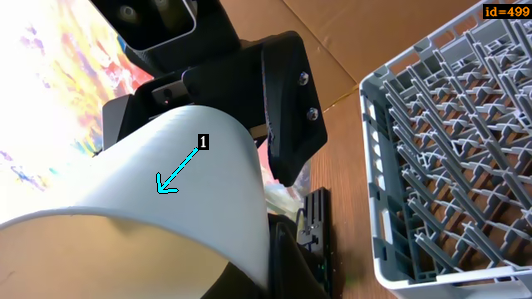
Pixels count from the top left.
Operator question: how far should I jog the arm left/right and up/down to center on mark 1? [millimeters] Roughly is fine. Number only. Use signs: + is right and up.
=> -25, +34
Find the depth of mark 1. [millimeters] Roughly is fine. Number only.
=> 66
